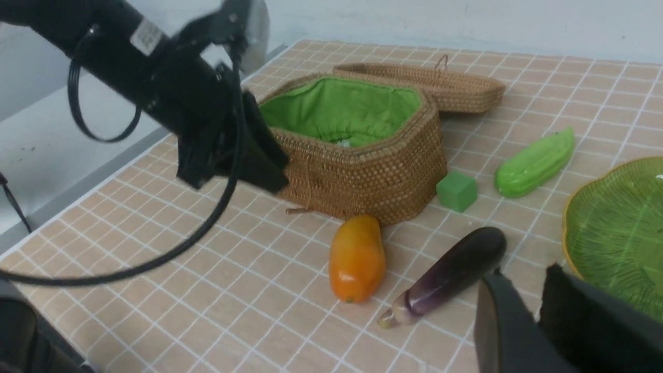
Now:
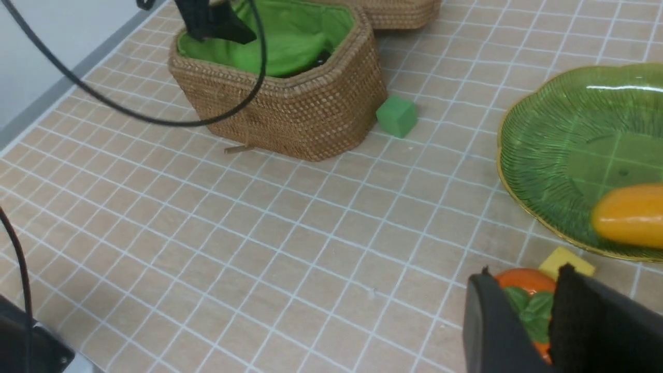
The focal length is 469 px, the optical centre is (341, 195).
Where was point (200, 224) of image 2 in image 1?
[254, 279]
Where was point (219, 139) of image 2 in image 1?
[281, 201]
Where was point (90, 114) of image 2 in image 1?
[164, 171]
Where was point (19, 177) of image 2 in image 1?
[92, 222]
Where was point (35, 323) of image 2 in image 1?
[84, 361]
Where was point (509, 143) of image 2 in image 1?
[575, 226]
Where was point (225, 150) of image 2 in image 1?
[286, 210]
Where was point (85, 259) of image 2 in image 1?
[141, 303]
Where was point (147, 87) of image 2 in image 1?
hidden
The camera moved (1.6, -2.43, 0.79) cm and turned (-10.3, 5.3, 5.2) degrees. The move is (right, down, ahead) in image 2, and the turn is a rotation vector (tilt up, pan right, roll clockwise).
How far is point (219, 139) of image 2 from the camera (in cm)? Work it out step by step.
Match in image 1: (281, 201)
Lens distortion: small
Corrected for the turn = (281, 201) rotated by (10.3, -5.3, -5.2) degrees = (232, 123)
Disparity in y = 123 - 139 = -16 px
Pixels from centre = 123 - 195 = -72 px
Depth = (focal length * move down - pixels from centre * move ahead) / disparity = (469 * (-2.43) - (-72) * 0.79) / (-16) = (-1139.67 - (-56.88)) / (-16) = -1082.79 / (-16) = 67.7 cm
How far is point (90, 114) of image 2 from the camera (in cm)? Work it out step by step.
Match in image 1: (164, 171)
Lens distortion: small
Corrected for the turn = (164, 171) rotated by (10.3, -5.3, -5.2) degrees = (102, 101)
Disparity in y = 101 - 114 = -13 px
Pixels from centre = 101 - 195 = -94 px
Depth = (focal length * move down - pixels from centre * move ahead) / disparity = (469 * (-2.43) - (-94) * 0.79) / (-13) = (-1139.67 - (-74.26)) / (-13) = -1065.41 / (-13) = 82.0 cm
